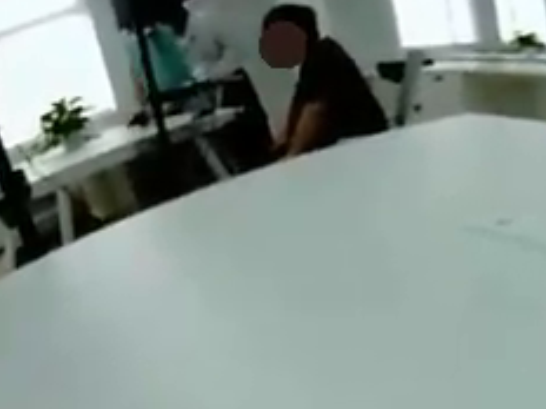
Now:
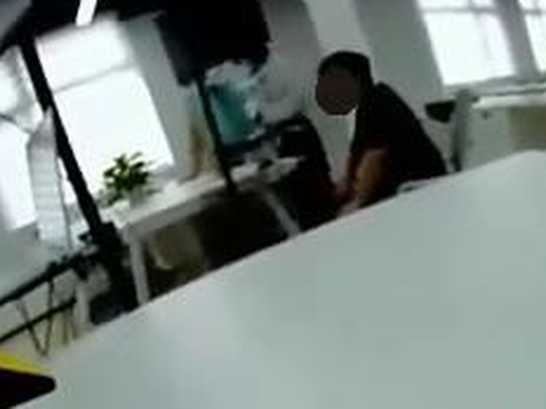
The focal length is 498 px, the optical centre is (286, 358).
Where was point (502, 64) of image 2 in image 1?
[464, 31]
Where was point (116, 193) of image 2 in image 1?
[53, 139]
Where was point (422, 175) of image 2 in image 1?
[362, 131]
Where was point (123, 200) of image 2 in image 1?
[59, 146]
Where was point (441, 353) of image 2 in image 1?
[322, 331]
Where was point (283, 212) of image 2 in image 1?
[216, 161]
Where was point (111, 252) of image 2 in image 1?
[20, 205]
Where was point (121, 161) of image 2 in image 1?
[59, 105]
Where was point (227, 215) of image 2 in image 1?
[157, 162]
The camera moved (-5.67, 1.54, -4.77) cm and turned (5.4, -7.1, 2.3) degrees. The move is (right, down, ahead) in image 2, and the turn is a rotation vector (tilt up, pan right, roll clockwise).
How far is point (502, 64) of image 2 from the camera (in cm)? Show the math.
Same point in image 1: (464, 31)
Lens distortion: too large to triangulate
Depth ~ 462.6 cm
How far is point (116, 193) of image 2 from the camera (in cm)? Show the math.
Same point in image 1: (53, 139)
Lens distortion: too large to triangulate
Depth ~ 293.3 cm
